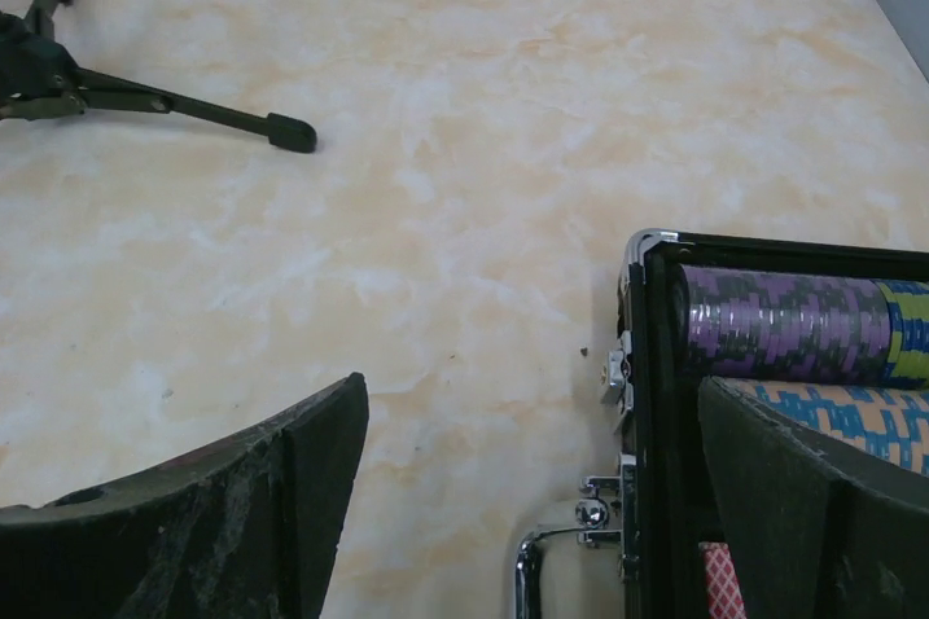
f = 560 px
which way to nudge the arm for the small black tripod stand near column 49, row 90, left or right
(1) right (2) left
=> 2
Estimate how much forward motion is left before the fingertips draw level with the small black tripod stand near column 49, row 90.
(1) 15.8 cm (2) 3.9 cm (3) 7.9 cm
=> 1
